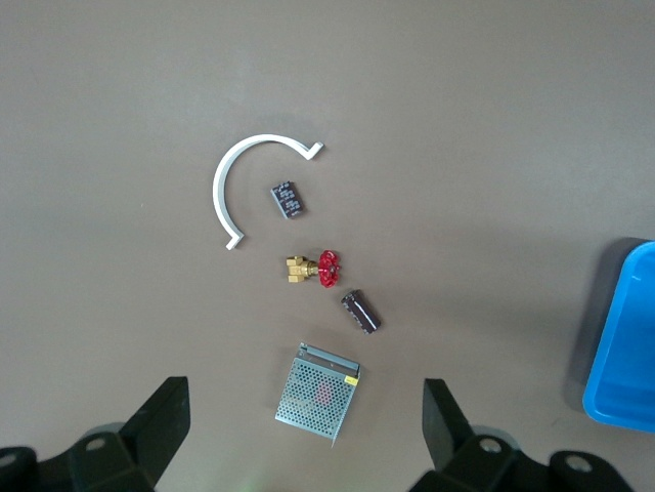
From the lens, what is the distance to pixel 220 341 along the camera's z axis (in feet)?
2.06

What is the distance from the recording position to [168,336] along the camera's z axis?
637mm

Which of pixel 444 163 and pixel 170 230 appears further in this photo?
pixel 170 230

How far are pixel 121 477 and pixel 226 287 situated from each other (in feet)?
1.76

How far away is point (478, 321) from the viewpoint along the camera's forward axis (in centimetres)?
57.7

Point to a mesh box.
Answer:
(318, 394)

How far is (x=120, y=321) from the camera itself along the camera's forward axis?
0.64m

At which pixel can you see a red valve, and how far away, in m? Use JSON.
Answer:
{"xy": [323, 269], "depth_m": 0.539}

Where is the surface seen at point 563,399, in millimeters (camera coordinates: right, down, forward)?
(346, 222, 586)

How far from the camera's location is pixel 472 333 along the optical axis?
58.2 centimetres

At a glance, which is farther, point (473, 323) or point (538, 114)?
point (473, 323)

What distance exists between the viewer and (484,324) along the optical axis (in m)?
0.58

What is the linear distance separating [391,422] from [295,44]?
57.4 cm

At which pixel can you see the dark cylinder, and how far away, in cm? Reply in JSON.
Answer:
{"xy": [360, 313], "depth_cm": 57.1}

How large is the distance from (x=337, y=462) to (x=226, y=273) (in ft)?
1.18

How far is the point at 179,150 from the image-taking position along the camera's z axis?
57.6 centimetres

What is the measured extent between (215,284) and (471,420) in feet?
1.47

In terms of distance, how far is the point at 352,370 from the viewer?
593mm

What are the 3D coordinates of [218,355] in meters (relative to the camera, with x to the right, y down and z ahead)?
(-0.180, 0.168, 0.634)
